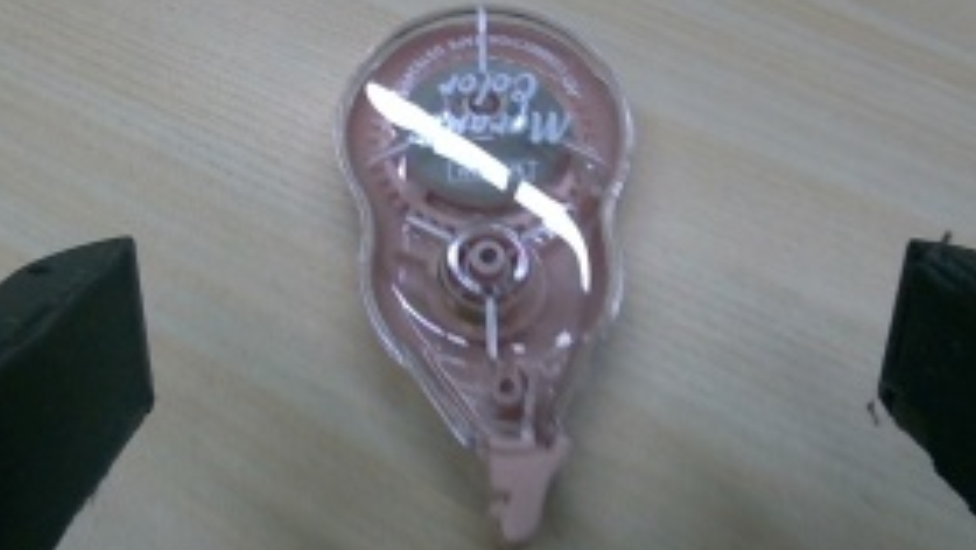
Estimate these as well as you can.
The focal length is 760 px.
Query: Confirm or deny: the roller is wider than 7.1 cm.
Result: No
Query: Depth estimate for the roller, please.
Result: 12.3 cm
